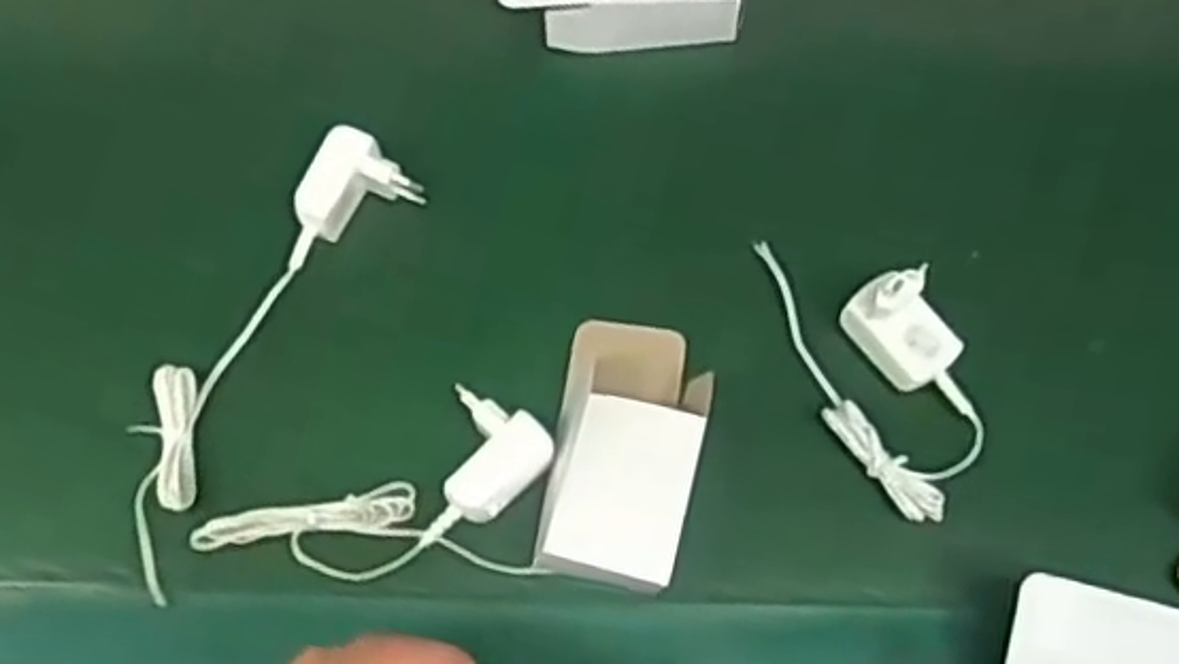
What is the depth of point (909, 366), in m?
0.626
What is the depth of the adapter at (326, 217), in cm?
65.5
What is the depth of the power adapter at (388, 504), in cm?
63.3
